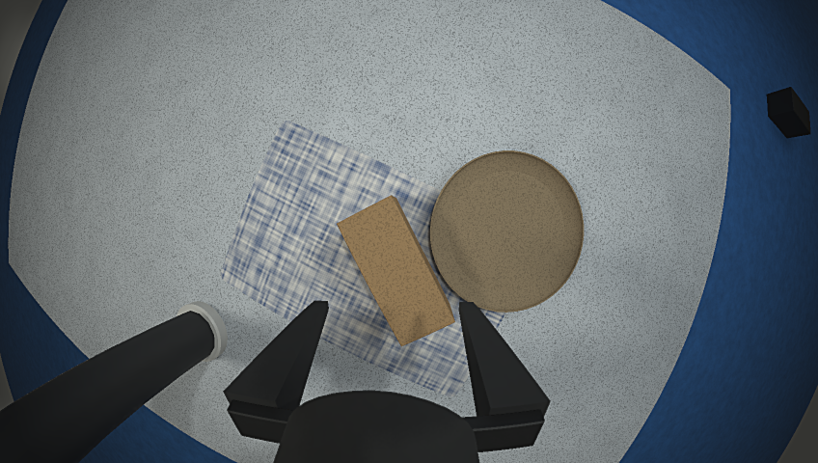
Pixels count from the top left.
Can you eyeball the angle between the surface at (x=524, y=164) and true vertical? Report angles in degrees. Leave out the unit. 67
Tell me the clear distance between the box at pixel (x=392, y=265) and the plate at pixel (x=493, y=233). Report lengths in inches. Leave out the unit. 0.3
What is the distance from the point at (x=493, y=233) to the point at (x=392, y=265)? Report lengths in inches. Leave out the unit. 5.2
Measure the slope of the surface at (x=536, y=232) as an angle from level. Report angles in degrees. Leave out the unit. 0
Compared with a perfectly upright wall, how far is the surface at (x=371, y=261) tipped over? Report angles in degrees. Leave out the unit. 90
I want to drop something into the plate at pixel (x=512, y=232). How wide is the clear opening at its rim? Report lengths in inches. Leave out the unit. 7.4
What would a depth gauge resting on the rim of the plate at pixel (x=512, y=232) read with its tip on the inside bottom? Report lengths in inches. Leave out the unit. 0.4
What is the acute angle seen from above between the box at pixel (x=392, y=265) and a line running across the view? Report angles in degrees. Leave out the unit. 63
